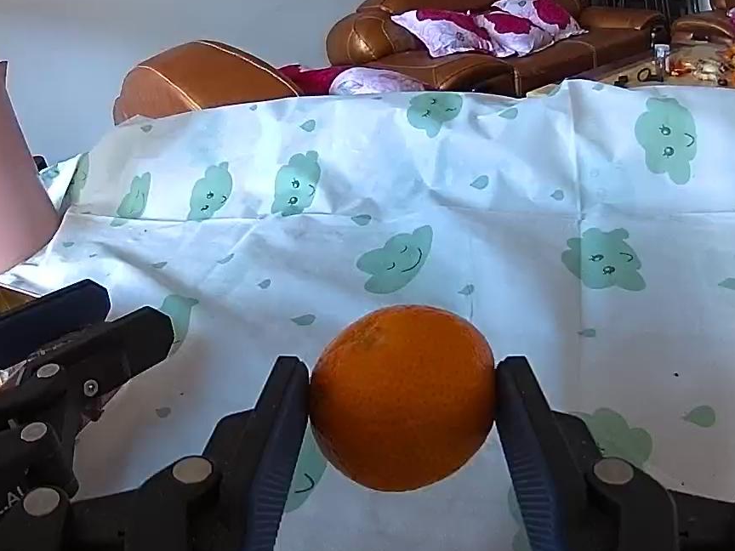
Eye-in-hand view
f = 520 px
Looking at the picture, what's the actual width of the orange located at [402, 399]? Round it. The orange located at [402, 399]: about 4 centimetres.
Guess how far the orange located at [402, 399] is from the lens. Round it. Close to 10 centimetres.
